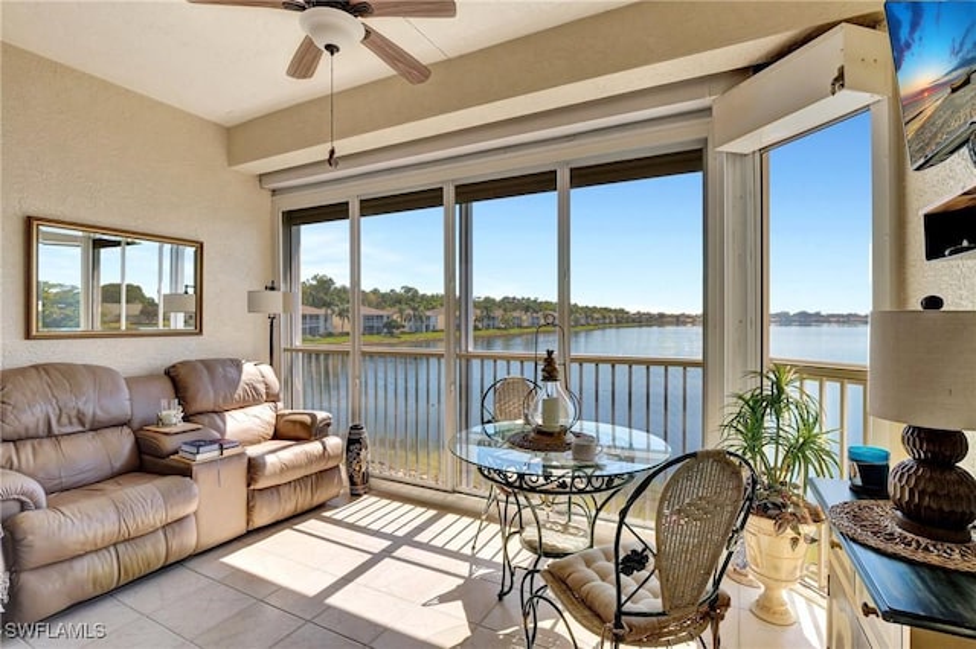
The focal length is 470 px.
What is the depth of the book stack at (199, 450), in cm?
291.2
